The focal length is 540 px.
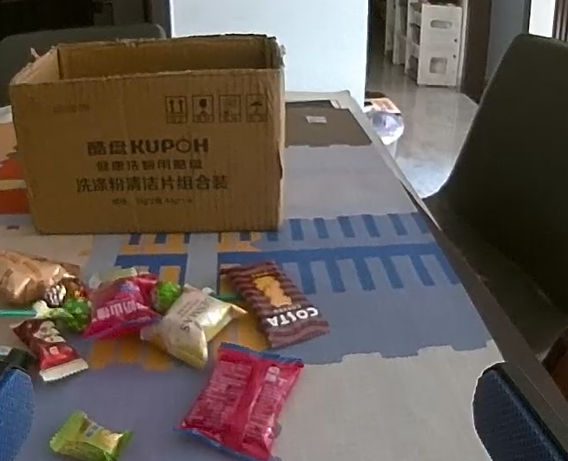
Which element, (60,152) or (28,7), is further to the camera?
(28,7)

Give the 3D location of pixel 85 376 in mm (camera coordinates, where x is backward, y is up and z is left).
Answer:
(-319, -95, 126)

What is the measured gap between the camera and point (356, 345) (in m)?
0.35

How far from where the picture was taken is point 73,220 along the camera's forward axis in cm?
45.7

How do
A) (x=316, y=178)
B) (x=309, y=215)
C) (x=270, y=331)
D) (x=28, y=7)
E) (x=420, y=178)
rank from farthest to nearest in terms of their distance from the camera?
(x=28, y=7), (x=420, y=178), (x=316, y=178), (x=309, y=215), (x=270, y=331)

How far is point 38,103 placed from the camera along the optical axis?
1.294 feet

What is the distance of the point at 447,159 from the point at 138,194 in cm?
229.9

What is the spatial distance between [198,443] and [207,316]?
0.09 metres

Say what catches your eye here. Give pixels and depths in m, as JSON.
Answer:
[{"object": "open cardboard box", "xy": [151, 137], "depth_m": 0.420}, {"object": "brown Costa pack", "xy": [274, 302], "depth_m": 0.378}, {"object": "pink packet", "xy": [242, 399], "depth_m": 0.290}, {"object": "small lime packet", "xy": [89, 441], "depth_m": 0.259}]

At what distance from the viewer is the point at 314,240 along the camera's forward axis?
0.47 meters

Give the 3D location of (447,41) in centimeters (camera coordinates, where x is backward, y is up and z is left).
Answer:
(-347.1, 131.1, -116.1)

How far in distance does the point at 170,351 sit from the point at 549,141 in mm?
670

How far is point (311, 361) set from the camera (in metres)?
0.34

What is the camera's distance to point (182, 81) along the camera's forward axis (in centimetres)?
39.6

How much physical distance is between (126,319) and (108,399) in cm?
5.4

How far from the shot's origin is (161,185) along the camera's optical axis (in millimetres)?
444

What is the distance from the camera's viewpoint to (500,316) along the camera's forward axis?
14.58 inches

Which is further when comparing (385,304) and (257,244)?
(257,244)
